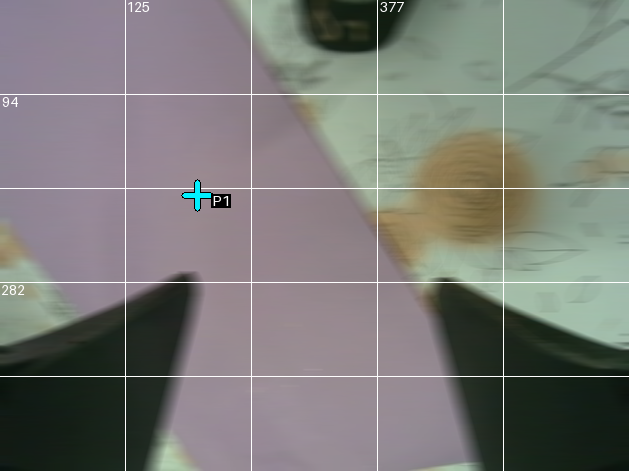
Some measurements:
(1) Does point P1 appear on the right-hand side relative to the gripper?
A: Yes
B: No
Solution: B
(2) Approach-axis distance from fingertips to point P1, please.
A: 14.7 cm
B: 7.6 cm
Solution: B
